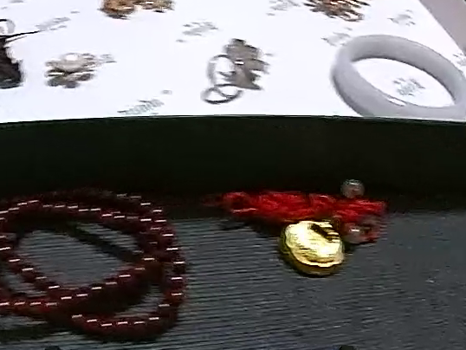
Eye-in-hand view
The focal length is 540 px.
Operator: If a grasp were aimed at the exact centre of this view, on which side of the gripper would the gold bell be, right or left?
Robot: Right
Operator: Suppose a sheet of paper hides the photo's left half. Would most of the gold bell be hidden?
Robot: No
